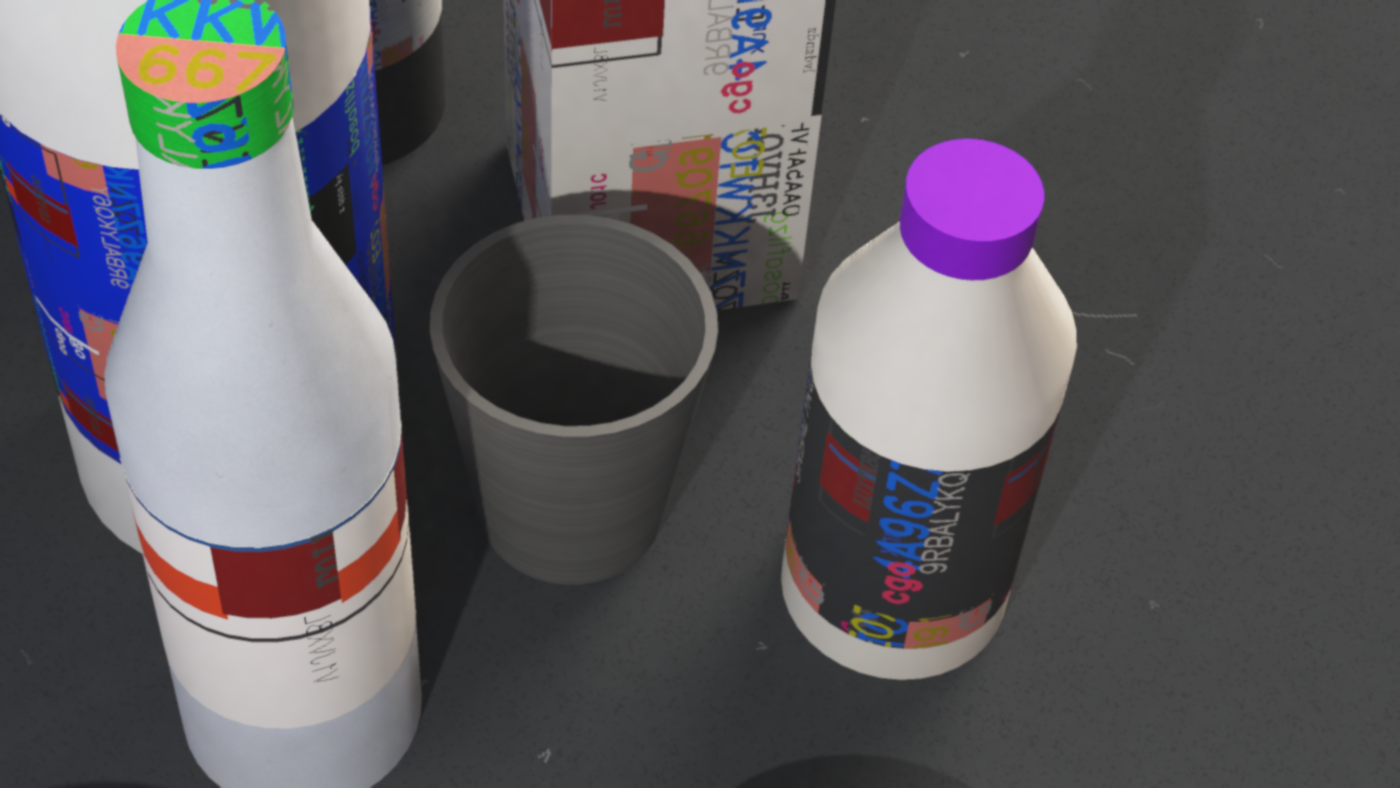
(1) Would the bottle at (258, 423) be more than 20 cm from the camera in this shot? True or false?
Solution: true
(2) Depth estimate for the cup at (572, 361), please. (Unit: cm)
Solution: 64.7 cm
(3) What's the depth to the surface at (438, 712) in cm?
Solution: 61.6 cm
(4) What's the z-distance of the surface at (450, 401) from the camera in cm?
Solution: 59.4 cm
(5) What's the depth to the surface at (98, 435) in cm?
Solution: 60.5 cm
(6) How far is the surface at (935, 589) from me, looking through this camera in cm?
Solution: 59.5 cm
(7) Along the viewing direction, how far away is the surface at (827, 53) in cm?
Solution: 62.7 cm
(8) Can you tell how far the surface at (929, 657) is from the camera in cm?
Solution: 62.1 cm
